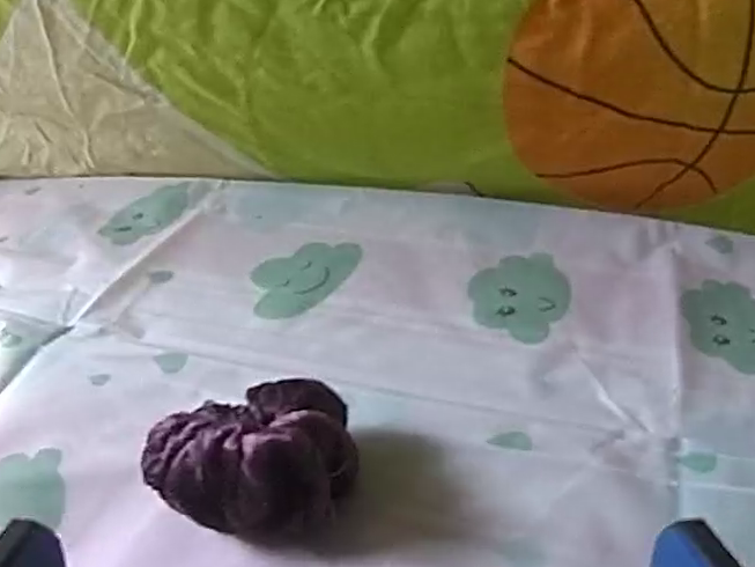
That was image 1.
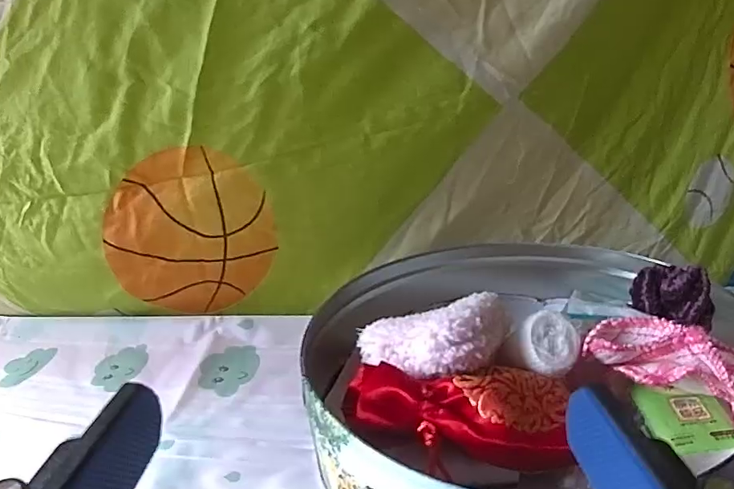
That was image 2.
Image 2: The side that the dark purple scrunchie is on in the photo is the right.
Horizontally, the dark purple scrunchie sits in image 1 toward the left.
